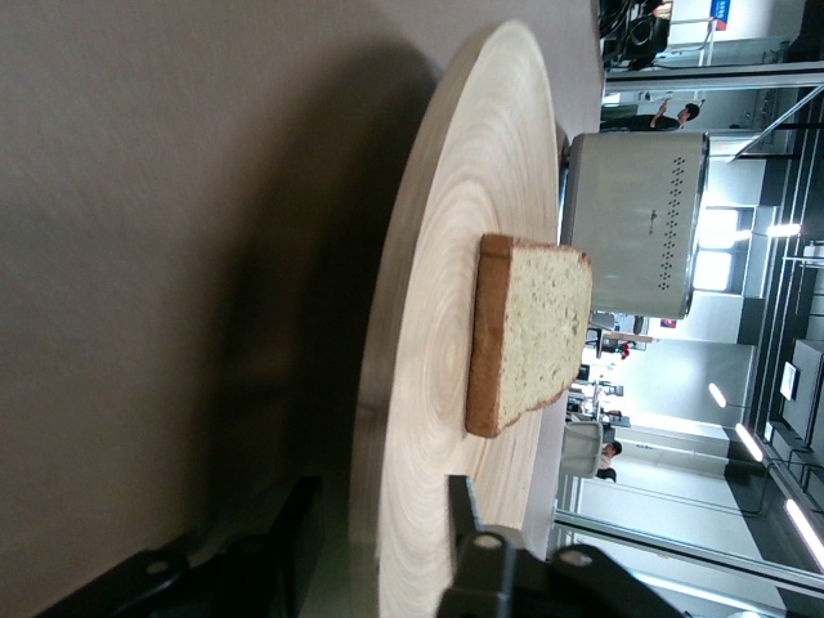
the bread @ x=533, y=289 lateral side vs the fingertips: right
TCP advance needed to reach the bread (inches): 4.1
Wrist image vertical direction from the tool axis for the bread: up
